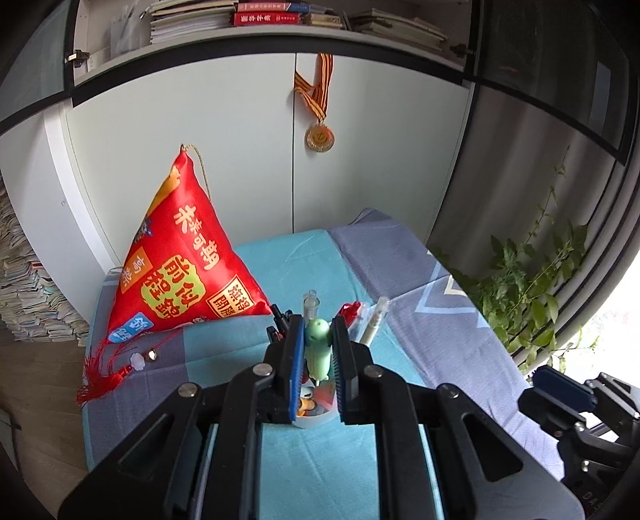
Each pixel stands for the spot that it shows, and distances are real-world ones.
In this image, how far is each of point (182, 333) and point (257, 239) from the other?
41.4 cm

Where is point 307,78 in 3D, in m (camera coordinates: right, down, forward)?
(-0.029, -0.377, 0.403)

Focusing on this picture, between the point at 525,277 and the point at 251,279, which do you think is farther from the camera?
the point at 525,277

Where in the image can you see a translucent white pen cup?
(320, 420)

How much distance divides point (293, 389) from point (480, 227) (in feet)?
2.803

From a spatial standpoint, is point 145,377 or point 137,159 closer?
point 145,377

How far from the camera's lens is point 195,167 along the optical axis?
0.455 metres

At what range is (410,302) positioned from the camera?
32.8 cm

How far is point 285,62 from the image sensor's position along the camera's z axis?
1.198 ft

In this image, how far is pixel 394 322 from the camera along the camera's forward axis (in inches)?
11.99

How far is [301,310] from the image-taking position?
12.29 inches

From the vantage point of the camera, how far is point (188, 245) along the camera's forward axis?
0.210 metres

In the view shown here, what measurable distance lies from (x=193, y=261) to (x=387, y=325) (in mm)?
241

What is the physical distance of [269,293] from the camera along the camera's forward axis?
32.8 cm

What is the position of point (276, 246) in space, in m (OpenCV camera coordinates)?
(-0.073, -0.024, 0.396)

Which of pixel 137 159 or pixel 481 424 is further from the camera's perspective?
pixel 137 159

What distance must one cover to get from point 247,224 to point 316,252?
0.296 m

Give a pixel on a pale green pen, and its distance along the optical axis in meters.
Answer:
(317,352), 0.117 meters

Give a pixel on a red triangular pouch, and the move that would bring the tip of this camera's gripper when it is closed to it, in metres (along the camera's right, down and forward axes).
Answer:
(180, 256), offset (-0.133, -0.039, 0.075)

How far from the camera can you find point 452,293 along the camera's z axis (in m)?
0.342
